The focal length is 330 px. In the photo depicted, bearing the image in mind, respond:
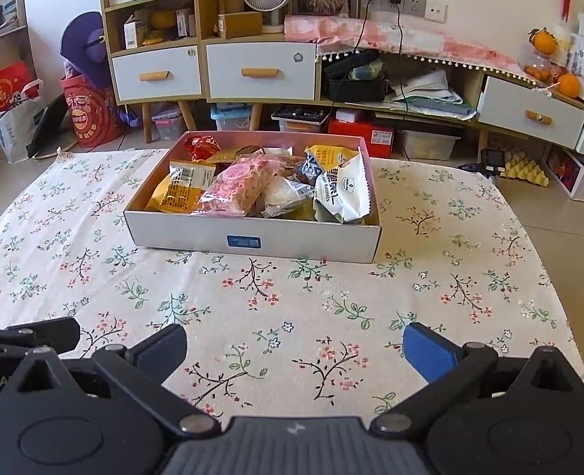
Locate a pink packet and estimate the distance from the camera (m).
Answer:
(237, 186), 0.301 m

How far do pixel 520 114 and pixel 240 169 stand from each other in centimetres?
109.0

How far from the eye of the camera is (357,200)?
278mm

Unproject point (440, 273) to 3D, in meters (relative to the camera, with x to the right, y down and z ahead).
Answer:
(0.150, 0.035, 0.313)

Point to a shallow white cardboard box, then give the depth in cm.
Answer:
(253, 238), 31.2 cm

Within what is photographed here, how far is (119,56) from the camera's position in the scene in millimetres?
994

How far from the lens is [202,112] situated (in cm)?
120.9

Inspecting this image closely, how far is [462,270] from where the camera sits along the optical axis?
1.037ft

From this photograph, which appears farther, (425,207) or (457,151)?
(457,151)

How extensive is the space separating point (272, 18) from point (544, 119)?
3.432 ft

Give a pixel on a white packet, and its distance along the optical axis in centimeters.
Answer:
(342, 191), 28.6 centimeters

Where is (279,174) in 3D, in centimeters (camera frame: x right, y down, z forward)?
(-1.3, -6.5, 33.8)

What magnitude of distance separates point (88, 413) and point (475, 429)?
7.5 cm

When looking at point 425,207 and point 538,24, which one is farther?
point 538,24

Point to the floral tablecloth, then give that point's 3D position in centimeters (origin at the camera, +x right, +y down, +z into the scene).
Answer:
[455, 267], at (17.0, 3.0, 31.9)

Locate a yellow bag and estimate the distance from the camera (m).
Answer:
(183,188), 0.319 m

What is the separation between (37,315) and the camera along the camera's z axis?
0.265 m

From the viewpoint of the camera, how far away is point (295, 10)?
3.479 ft

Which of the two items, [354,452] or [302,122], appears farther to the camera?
[302,122]

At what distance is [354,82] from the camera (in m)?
0.981

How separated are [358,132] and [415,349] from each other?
1.093 m

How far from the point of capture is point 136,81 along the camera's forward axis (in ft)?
3.494
